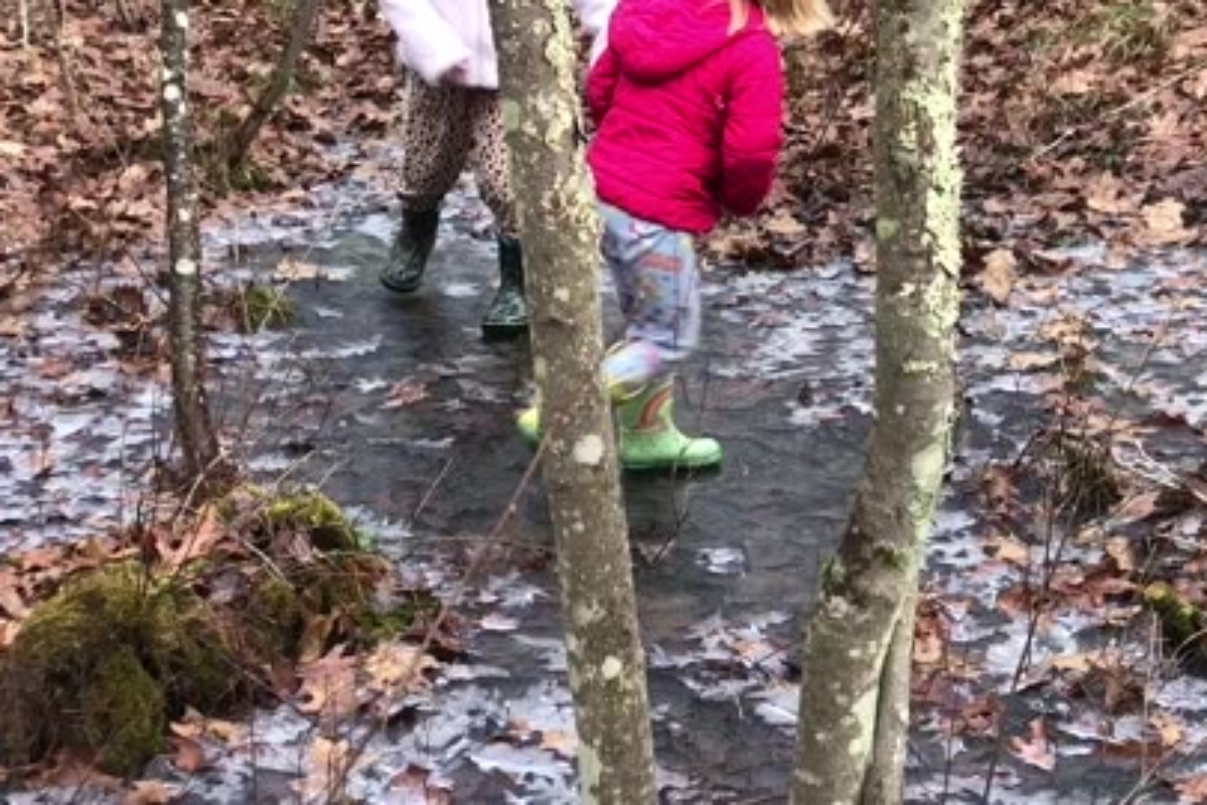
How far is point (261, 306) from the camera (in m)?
6.45
